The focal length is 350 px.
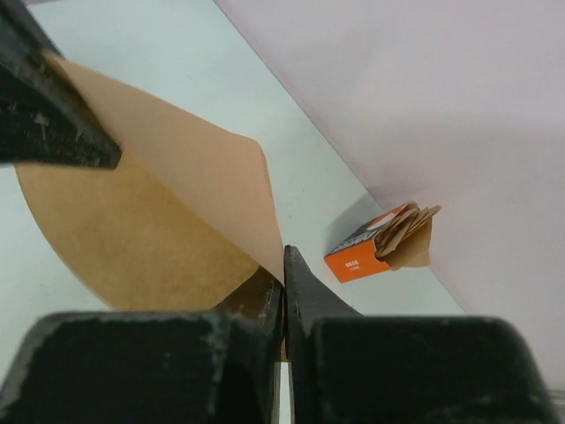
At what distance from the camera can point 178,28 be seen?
2.164 feet

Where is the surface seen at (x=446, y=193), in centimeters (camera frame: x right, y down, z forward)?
(29.3, -3.9, 63.0)

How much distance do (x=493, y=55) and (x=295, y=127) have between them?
0.356 meters

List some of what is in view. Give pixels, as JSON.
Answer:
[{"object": "filter", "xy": [204, 189]}]

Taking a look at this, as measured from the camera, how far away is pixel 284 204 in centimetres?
62.0

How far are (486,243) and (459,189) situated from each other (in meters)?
0.117

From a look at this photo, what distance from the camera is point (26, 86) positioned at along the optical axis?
0.322 feet

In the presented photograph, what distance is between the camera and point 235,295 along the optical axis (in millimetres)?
92

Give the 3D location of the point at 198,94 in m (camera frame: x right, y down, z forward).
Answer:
(-0.160, -0.216, 0.622)

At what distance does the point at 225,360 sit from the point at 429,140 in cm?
63.4

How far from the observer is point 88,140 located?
0.122 metres

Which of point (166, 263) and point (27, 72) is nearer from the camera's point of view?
point (27, 72)

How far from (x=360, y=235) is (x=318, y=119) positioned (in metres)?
0.281

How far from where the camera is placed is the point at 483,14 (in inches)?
18.03

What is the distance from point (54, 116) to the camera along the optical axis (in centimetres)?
10.9

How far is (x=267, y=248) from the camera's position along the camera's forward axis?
5.04 inches

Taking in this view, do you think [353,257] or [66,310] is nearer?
[66,310]

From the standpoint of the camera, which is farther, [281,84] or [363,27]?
[281,84]
